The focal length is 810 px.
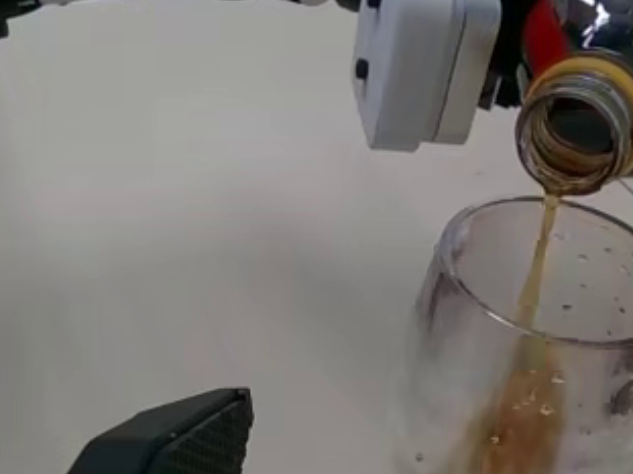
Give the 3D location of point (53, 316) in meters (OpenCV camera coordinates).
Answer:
(-0.125, 0.039, 0.411)

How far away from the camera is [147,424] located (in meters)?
0.087

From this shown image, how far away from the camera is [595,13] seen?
180mm

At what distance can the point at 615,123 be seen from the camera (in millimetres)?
167

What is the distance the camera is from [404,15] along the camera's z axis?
0.186 metres

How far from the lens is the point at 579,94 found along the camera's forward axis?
0.169 meters

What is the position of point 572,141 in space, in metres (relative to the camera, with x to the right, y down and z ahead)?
(0.056, -0.021, 0.175)

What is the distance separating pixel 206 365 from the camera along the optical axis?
38.2 centimetres

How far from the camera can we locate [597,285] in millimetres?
203

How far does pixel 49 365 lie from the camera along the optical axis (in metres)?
0.387

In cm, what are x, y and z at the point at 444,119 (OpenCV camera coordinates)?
(3.2, -2.9, 20.3)

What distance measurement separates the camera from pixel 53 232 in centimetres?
46.1

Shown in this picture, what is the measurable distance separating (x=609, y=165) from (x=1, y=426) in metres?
0.290
